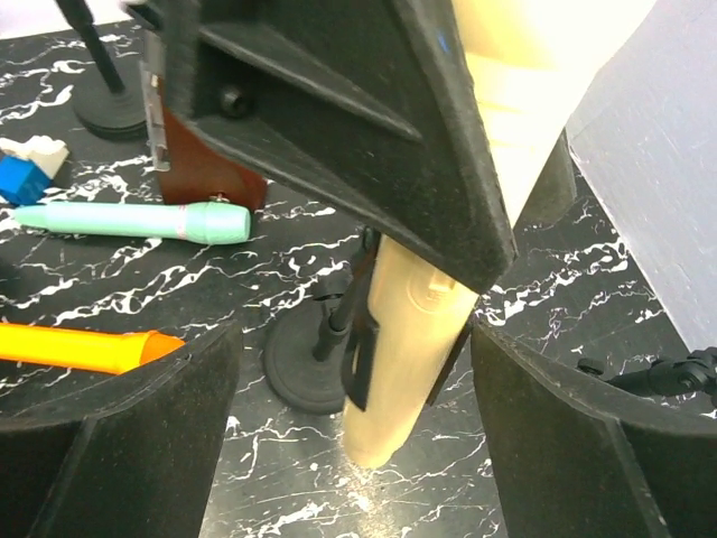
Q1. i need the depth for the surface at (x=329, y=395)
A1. 43.8cm

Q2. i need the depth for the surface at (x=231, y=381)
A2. 14.1cm

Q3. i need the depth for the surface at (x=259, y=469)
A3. 40.9cm

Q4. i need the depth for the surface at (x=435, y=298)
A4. 11.8cm

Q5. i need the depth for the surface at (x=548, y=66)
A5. 7.9cm

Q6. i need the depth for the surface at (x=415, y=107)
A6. 8.0cm

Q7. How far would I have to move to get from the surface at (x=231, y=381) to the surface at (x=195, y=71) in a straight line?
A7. 9.2cm

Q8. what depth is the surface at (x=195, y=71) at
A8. 8.9cm

